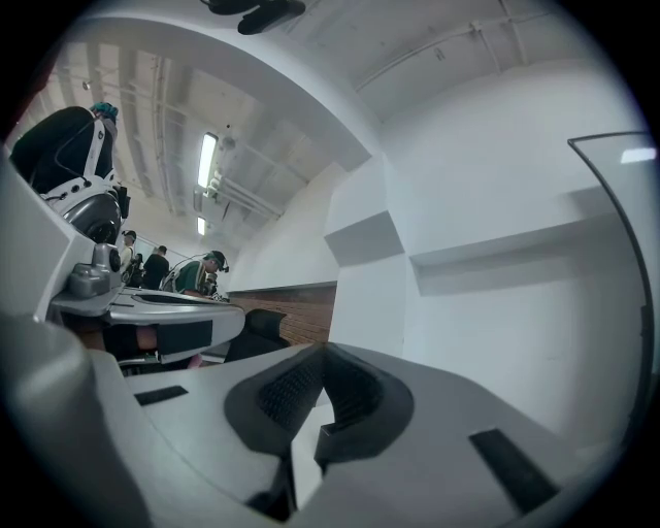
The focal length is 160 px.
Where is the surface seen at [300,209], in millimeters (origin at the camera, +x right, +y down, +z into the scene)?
(-380, -744, 2023)

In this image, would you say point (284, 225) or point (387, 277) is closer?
point (387, 277)

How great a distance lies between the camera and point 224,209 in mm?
2732

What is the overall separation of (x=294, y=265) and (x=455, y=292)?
51.61 inches

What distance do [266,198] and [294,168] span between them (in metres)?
0.970

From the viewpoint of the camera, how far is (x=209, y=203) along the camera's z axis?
257.0 cm

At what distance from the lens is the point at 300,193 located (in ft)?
7.670

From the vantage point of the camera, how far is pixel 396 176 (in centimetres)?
82.3

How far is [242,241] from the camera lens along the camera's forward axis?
4.551 meters

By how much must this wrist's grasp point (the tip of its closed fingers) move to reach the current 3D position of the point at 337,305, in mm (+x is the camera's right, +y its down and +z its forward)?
(57, 172, 725)

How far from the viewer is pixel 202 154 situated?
1.560 m

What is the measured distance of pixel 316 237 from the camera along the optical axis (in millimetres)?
1413

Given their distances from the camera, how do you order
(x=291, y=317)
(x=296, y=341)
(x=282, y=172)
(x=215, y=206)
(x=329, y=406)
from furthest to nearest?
(x=215, y=206) → (x=282, y=172) → (x=291, y=317) → (x=296, y=341) → (x=329, y=406)

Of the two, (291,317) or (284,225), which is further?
(284,225)

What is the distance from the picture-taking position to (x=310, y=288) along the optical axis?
1417mm

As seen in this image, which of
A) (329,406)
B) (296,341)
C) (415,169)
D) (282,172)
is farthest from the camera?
(282,172)

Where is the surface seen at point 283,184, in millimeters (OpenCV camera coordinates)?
(-756, -1339, 2358)

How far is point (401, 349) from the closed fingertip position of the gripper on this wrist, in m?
0.544

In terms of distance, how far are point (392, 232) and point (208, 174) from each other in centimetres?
282.9

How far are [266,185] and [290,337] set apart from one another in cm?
242.9

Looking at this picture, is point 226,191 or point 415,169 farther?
point 226,191

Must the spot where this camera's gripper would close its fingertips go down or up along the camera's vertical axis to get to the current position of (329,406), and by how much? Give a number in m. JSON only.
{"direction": "down", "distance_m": 0.574}

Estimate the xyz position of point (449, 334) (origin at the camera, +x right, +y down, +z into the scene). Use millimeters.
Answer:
(516, 300, 535)

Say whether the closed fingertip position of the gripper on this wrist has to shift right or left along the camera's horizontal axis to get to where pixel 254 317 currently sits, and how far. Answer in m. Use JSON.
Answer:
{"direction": "left", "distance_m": 0.490}

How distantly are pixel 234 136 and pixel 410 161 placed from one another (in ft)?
6.871

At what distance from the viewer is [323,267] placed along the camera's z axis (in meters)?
1.162

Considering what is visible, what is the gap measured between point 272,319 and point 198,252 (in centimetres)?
543.0
